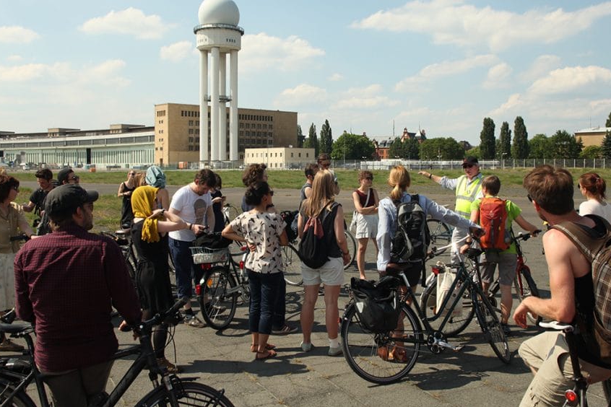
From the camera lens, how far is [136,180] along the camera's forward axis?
30.6ft

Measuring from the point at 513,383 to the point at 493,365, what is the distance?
1.49ft

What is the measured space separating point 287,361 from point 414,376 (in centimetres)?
123

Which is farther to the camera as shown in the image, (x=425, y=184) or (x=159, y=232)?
(x=425, y=184)

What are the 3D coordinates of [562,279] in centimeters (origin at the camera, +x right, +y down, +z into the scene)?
(124, 37, 267)

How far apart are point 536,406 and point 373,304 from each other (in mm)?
2062

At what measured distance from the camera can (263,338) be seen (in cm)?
552

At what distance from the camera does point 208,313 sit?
657 cm

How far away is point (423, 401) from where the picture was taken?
4.50 m

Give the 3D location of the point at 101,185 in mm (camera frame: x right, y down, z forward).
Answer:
(-16315, -1485, 45443)

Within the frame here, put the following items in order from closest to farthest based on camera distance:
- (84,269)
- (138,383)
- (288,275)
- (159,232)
(84,269), (138,383), (159,232), (288,275)

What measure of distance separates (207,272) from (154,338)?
176 cm

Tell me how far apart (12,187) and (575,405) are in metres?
5.37

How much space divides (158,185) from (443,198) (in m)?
23.3

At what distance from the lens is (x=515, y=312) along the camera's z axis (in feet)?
9.99

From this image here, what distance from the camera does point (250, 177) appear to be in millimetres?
6240

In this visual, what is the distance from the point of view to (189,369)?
17.6ft

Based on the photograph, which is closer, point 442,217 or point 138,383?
point 138,383

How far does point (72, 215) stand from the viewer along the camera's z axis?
311cm

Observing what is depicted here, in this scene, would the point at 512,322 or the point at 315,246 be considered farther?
the point at 512,322

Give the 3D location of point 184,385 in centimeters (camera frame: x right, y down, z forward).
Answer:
(-65, 98, 306)

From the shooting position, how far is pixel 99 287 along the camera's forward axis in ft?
10.0

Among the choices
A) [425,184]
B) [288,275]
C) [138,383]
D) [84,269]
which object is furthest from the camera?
[425,184]
